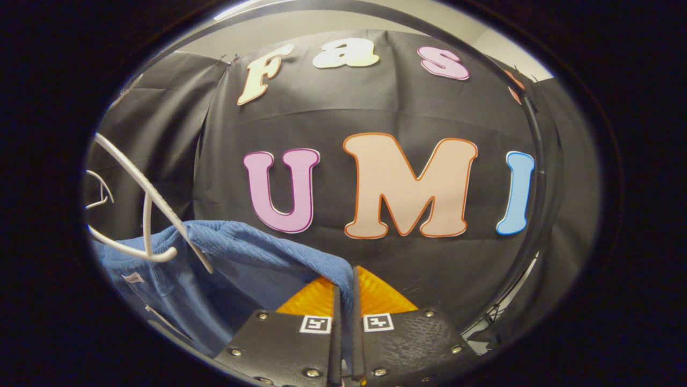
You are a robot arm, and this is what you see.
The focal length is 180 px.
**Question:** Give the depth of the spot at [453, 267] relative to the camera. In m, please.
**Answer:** 0.389 m.

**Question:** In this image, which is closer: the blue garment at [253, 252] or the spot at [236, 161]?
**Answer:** The blue garment at [253, 252].

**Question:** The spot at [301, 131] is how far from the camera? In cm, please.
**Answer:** 44.2 cm.

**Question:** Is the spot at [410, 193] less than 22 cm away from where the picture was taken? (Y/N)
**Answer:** N.

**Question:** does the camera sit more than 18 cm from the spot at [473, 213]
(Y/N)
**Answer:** Y.

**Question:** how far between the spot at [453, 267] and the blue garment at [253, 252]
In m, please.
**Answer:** 0.511 m.

